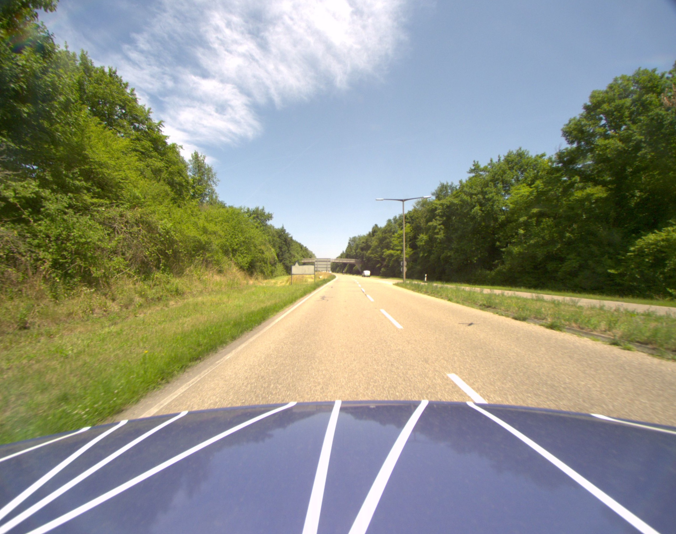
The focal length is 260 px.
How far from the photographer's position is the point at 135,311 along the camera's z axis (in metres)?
9.26

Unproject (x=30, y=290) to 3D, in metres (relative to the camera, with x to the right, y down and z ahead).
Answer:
(-8.42, 0.64, 7.03)

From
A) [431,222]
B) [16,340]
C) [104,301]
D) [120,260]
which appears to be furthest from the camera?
[431,222]

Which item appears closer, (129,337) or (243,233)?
(129,337)

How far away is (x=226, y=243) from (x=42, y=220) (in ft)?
49.3

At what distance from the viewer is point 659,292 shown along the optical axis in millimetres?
14825

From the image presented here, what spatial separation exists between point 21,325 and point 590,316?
50.0 feet

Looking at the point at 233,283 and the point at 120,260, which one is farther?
the point at 233,283

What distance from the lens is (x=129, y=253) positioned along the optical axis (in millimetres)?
10814

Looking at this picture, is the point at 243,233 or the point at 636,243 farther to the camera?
the point at 243,233

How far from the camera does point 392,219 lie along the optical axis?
75.2 metres

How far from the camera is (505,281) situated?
27.6 m

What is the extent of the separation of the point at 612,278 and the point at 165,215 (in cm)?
2783

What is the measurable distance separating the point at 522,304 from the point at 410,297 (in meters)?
6.36

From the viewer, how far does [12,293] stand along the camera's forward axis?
6477mm

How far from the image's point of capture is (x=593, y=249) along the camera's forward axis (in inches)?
717

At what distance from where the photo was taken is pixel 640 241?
1529cm

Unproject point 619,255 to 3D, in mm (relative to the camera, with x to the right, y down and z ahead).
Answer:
(19240, -766, 17471)

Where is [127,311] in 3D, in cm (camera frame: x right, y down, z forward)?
(-753, 161, 914)

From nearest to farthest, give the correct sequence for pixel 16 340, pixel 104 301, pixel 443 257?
pixel 16 340 < pixel 104 301 < pixel 443 257

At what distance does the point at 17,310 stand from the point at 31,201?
3.21 meters

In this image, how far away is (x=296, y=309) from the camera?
11273 millimetres

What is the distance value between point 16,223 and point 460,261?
3546 centimetres
